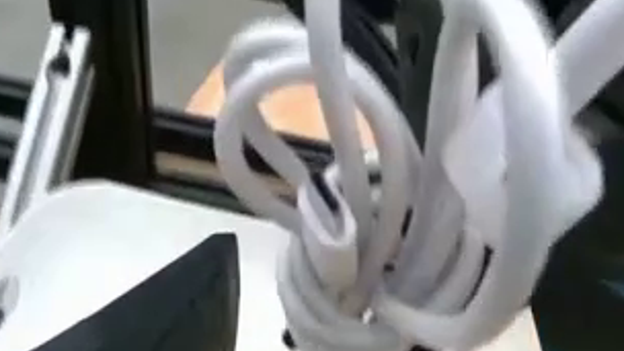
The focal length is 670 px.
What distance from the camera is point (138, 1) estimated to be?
0.30m

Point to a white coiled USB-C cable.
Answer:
(395, 181)

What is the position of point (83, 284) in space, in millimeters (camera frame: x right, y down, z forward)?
(-84, 40, 246)

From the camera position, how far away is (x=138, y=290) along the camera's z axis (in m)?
0.08

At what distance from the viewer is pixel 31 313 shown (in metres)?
0.24

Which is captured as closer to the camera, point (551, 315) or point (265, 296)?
point (551, 315)

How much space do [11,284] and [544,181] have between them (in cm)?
21.2

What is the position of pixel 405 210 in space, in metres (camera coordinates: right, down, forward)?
(0.014, 0.005, 0.098)

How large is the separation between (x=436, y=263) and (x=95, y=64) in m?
0.25

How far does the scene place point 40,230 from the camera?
247 mm

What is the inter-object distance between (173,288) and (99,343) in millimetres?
16

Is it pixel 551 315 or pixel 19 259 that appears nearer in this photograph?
pixel 551 315

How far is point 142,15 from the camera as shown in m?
0.30

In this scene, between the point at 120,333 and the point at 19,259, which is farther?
the point at 19,259

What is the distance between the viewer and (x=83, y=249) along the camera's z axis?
248mm

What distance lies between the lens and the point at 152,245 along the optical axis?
25.1 cm

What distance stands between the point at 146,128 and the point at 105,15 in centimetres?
6.4

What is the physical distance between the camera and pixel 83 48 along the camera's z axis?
0.980 feet
